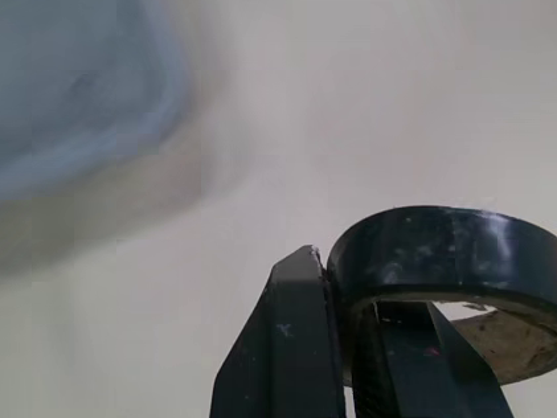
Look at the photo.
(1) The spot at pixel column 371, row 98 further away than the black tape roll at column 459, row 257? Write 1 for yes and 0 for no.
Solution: 1
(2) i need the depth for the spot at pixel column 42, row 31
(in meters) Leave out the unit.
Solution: 0.127
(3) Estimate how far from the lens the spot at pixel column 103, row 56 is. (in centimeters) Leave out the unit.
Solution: 12.6
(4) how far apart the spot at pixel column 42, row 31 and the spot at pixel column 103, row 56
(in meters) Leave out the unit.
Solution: 0.016
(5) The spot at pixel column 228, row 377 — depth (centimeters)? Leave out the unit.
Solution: 6.6
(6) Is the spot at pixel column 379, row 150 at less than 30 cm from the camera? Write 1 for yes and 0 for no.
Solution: 1
